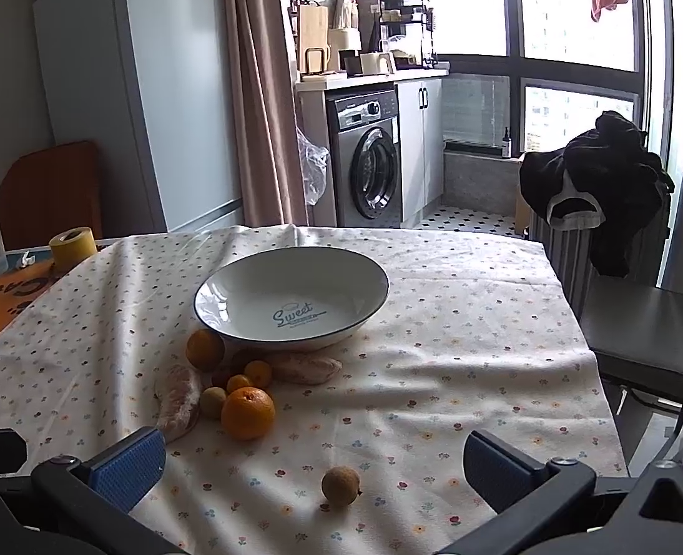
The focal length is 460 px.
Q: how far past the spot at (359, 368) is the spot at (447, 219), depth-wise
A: From the camera, the spot at (447, 219) is more distant than the spot at (359, 368) by 2391 mm.
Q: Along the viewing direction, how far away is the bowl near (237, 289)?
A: The image puts the bowl near (237, 289) at a depth of 537 mm.
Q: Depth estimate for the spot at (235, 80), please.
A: Measured from the camera, the spot at (235, 80) is 1348 mm away.
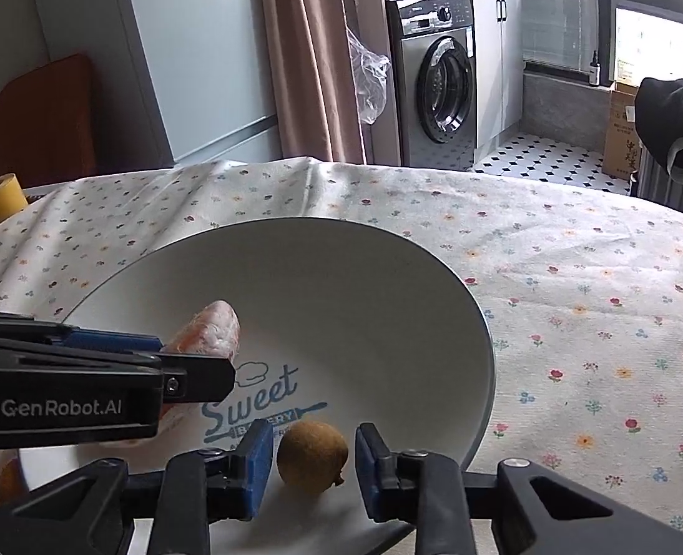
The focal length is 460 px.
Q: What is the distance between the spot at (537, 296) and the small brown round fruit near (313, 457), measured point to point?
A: Straight-line distance, the spot at (537, 296) to the small brown round fruit near (313, 457): 174 mm.
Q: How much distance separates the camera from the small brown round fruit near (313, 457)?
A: In this image, the depth of the small brown round fruit near (313, 457) is roughly 134 mm.
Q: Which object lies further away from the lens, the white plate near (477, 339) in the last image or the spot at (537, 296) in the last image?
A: Of the pair the white plate near (477, 339) in the last image and the spot at (537, 296) in the last image, the one farther out is the spot at (537, 296) in the last image.
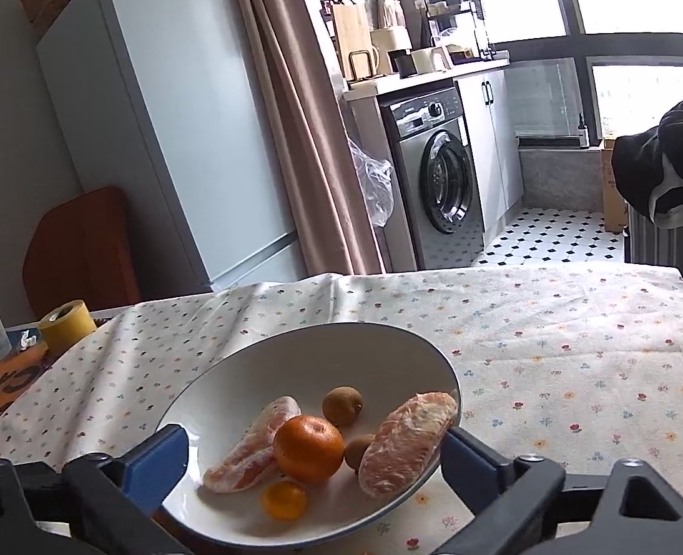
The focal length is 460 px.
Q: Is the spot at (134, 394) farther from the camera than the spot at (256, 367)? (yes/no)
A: Yes.
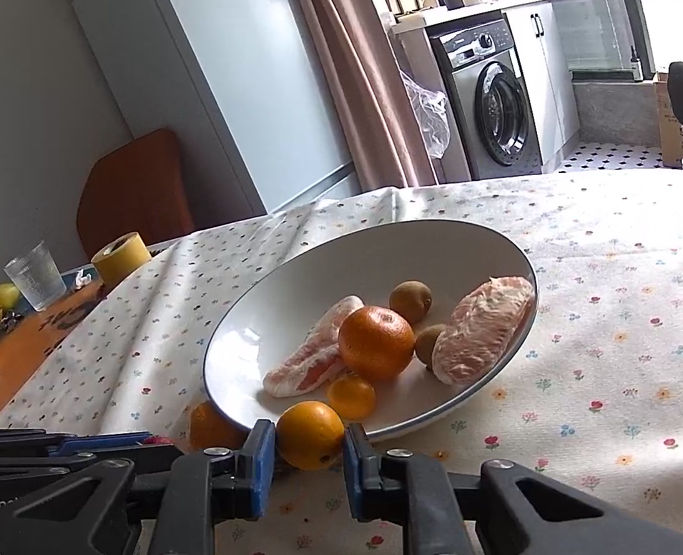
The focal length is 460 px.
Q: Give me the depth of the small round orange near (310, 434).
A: The image puts the small round orange near (310, 434) at a depth of 127 mm.
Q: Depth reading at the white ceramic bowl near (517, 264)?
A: The z-distance from the camera to the white ceramic bowl near (517, 264) is 264 mm.
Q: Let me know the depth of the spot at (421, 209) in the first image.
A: The spot at (421, 209) in the first image appears at a camera distance of 2804 mm.
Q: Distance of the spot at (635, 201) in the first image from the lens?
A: Along the camera's viewing axis, the spot at (635, 201) in the first image is 1072 mm out.
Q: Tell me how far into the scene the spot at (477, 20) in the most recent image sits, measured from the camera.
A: The image puts the spot at (477, 20) in the most recent image at a depth of 1632 mm.
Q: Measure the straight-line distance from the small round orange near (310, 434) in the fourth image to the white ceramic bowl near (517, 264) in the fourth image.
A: The direct distance between the small round orange near (310, 434) in the fourth image and the white ceramic bowl near (517, 264) in the fourth image works out to 186 mm.
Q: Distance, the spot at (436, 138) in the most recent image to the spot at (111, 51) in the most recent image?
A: Going straight from the spot at (436, 138) in the most recent image to the spot at (111, 51) in the most recent image covers 1078 mm.
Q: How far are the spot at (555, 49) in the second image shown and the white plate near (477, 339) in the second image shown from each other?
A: The white plate near (477, 339) in the second image shown lies at a distance from the spot at (555, 49) in the second image shown of about 2750 mm.
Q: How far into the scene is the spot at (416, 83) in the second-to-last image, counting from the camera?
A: Relative to the camera, the spot at (416, 83) in the second-to-last image sits at a depth of 1703 mm.
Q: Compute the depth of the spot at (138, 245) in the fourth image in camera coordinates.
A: The spot at (138, 245) in the fourth image lies at roughly 607 mm from the camera.
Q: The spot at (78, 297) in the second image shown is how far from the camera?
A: The spot at (78, 297) in the second image shown sits 298 mm from the camera.
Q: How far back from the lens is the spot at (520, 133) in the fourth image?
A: The depth of the spot at (520, 133) in the fourth image is 1895 mm.
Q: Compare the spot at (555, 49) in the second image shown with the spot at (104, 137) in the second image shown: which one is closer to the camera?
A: The spot at (555, 49) in the second image shown and the spot at (104, 137) in the second image shown differ in depth, and the closer of them is the spot at (104, 137) in the second image shown.
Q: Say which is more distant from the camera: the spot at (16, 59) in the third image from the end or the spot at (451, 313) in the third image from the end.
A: Comparing the spot at (16, 59) in the third image from the end with the spot at (451, 313) in the third image from the end, the object at greater depth is the spot at (16, 59) in the third image from the end.
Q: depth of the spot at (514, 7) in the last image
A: The camera sees the spot at (514, 7) in the last image at a depth of 1818 mm.
